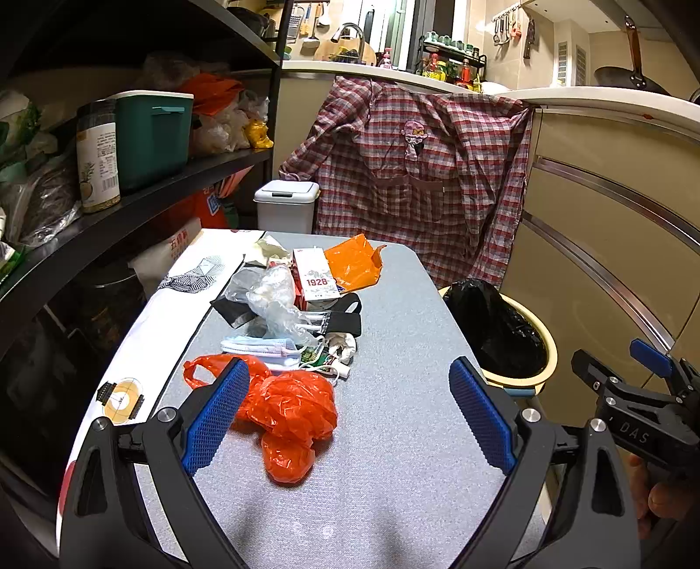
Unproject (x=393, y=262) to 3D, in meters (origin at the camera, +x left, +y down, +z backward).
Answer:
(-0.088, -0.047, -0.545)

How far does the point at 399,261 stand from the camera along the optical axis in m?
0.548

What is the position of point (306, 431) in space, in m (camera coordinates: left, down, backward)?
(0.032, 0.106, -0.174)

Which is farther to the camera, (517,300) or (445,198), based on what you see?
(445,198)

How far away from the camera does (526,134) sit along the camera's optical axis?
587 millimetres

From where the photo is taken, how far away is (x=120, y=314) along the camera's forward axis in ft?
1.185

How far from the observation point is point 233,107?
0.732 m

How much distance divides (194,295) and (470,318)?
0.499m

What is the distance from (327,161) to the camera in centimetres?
93.1

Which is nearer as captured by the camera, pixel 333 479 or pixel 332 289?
pixel 333 479

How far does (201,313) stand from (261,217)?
55.8cm

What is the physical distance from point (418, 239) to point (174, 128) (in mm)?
917

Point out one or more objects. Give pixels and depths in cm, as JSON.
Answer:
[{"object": "crumpled red bag", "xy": [289, 412], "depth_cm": 16.9}, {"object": "orange wrapper", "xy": [355, 263], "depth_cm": 48.2}, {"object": "face mask", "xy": [254, 348], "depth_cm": 25.8}, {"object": "grey table", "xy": [394, 438], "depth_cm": 22.7}, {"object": "white carton", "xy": [316, 275], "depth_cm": 37.7}, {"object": "white sack", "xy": [177, 245], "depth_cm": 47.0}]

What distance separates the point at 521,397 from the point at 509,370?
0.685ft

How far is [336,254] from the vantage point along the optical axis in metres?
0.490

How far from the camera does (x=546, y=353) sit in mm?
402

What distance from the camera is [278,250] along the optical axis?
46.0cm

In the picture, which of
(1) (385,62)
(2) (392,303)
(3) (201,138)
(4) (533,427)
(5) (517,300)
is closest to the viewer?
(4) (533,427)
